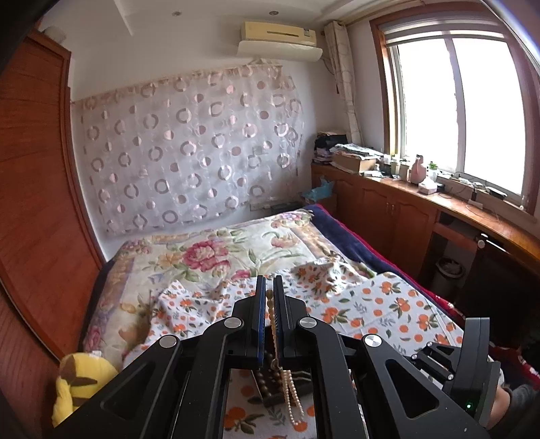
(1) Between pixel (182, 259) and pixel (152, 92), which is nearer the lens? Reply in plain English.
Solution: Pixel (182, 259) is closer.
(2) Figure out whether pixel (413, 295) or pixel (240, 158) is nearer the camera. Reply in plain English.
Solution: Pixel (413, 295), by the look of it.
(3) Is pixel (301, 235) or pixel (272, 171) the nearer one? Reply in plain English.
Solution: Closer: pixel (301, 235)
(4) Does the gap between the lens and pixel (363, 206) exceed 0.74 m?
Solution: yes
